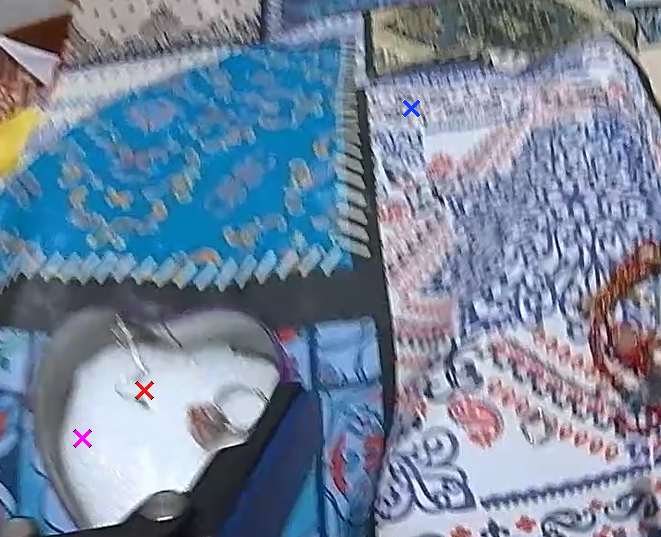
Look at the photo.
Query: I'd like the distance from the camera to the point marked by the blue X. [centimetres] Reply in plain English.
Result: The camera sees the point marked by the blue X at a depth of 31.4 cm.
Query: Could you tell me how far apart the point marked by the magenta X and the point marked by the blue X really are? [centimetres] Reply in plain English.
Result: A string stretched from the point marked by the magenta X to the point marked by the blue X would measure 24.0 cm.
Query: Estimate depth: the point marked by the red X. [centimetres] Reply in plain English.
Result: From the viewpoint of this photo, the point marked by the red X is 20.1 cm away.
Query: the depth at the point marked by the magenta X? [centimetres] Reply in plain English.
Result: The image puts the point marked by the magenta X at a depth of 19.0 cm.
